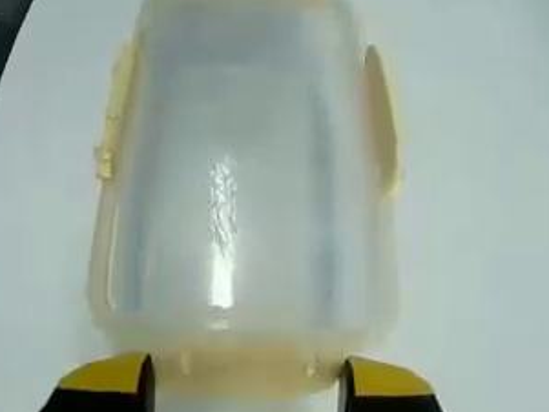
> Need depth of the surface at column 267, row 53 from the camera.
23.9 centimeters
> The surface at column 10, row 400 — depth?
14.8 centimeters
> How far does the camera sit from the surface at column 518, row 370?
20.5 centimeters
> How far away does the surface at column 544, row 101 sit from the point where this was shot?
29.5 centimeters
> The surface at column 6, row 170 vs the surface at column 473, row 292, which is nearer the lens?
the surface at column 6, row 170
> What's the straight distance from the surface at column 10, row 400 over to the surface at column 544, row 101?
47.1 centimeters
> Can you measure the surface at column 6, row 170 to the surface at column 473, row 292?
29.4 centimeters
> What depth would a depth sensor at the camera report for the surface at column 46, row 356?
16.1 centimeters
